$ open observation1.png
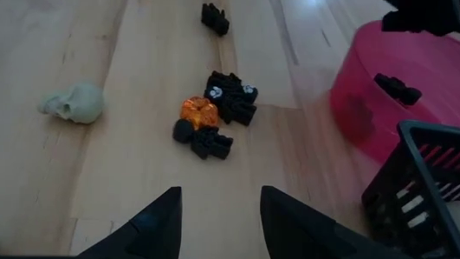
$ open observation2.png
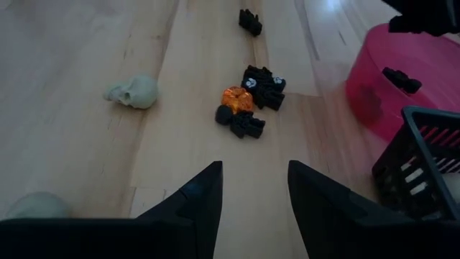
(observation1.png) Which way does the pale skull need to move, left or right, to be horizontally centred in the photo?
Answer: Right.
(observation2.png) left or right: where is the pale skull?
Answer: Left.
